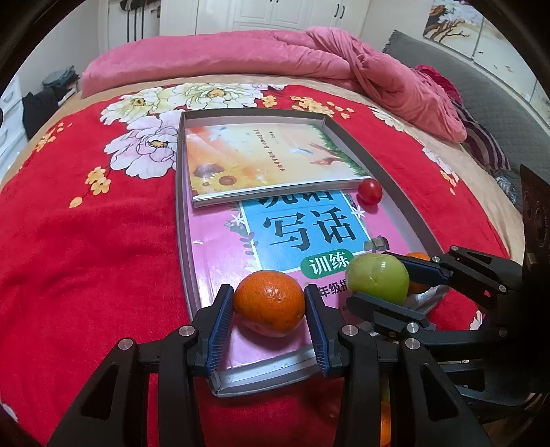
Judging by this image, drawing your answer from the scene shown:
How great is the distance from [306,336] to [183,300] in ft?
0.288

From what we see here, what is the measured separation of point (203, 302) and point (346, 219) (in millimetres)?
151

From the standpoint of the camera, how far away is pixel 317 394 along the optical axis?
111 mm

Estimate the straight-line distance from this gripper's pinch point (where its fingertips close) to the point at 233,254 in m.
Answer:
0.045

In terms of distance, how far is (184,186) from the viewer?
17.2 cm

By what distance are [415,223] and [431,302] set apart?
0.095 meters

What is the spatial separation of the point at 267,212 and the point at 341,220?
73 mm

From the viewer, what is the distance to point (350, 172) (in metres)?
0.231

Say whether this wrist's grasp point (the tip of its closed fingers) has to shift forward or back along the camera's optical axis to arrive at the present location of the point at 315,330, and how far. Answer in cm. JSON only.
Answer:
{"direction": "back", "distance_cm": 4.3}

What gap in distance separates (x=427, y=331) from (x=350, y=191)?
18.1 cm

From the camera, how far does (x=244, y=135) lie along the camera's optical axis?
0.805ft

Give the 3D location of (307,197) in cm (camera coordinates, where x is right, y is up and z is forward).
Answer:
(3.7, 3.8, 20.8)

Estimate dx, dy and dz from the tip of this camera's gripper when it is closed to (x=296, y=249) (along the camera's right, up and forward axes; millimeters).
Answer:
(21, 23, 40)

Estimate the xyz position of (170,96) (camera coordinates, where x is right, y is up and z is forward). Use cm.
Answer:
(-18.2, 25.2, 29.3)

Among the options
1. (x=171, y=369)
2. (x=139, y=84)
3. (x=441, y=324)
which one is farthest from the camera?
(x=139, y=84)

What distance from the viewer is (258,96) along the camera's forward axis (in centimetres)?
33.9

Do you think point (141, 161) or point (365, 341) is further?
point (141, 161)

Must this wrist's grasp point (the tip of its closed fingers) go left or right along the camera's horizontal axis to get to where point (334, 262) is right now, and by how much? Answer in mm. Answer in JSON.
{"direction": "right", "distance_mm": 53}

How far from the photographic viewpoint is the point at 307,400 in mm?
108

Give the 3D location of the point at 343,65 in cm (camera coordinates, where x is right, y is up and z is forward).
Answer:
(26.1, 60.7, 54.1)

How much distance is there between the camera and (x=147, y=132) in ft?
0.746

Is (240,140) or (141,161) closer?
(141,161)

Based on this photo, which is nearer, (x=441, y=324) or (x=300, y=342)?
(x=300, y=342)

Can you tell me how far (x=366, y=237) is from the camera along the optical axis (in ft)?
0.633

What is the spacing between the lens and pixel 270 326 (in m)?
0.104

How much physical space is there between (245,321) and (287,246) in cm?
7.8

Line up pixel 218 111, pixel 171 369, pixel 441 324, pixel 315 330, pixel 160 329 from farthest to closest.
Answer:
pixel 218 111, pixel 441 324, pixel 160 329, pixel 315 330, pixel 171 369
